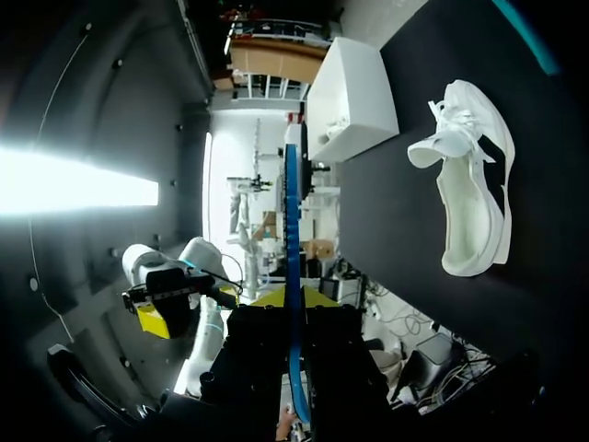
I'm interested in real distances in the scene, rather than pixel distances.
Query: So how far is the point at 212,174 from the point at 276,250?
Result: 2.57 meters
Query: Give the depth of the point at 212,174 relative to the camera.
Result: 4.69 meters
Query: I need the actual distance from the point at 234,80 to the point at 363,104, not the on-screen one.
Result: 5.01 meters
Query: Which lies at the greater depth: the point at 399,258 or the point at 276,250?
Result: the point at 276,250
